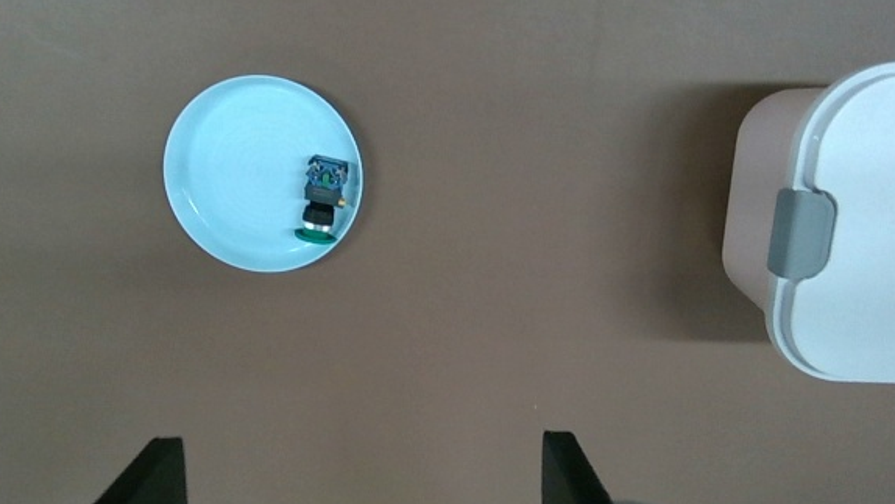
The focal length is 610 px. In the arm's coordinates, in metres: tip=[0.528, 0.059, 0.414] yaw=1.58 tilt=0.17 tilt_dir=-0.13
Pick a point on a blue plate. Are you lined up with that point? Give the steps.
Blue plate: at (237, 170)
Going straight down, the gripper lands at: (404, 167)
Offset right in the picture ~ -0.158 m
Offset up in the picture ~ 0.001 m
Picture right, in the arm's axes = (cos(yaw), sin(yaw)) = (cos(1.58), sin(1.58)) = (-0.009, 1.000)
Picture up, in the arm's axes = (-sin(yaw), cos(yaw)) = (-1.000, -0.009)
Move = offset right * picture right + offset up * picture up = -0.158 * (-0.009, 1.000) + 0.001 * (-1.000, -0.009) = (0.000, -0.158) m
Target = tip + move = (0.528, 0.059) + (0.000, -0.158) = (0.528, -0.099) m
Length of the move = sqrt(0.000**2 + (-0.158)**2) = 0.158 m
Lined up (within 0.02 m)? 0.158 >= 0.02, so no
